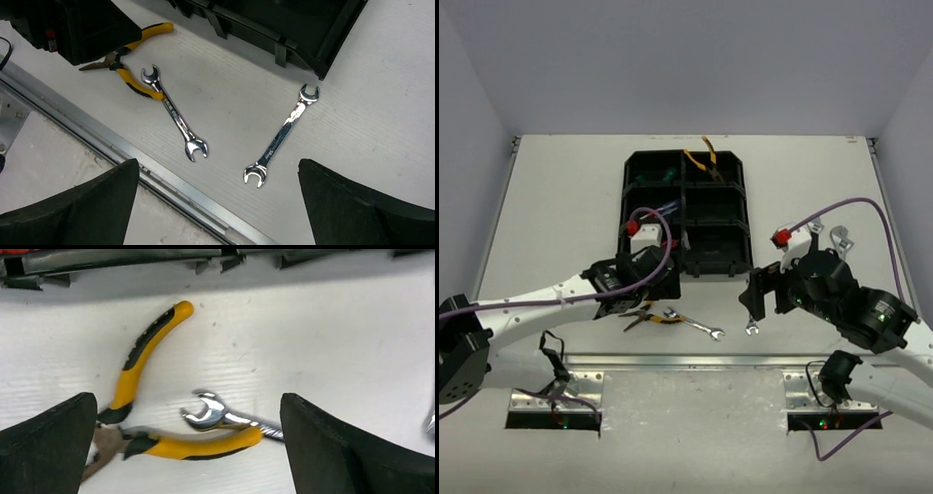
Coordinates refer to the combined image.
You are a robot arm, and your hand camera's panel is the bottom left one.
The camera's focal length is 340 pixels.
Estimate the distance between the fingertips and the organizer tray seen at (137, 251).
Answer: 2.6in.
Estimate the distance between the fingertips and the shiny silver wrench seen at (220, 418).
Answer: 3.9in.
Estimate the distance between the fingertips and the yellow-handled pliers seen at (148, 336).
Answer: 3.3in.
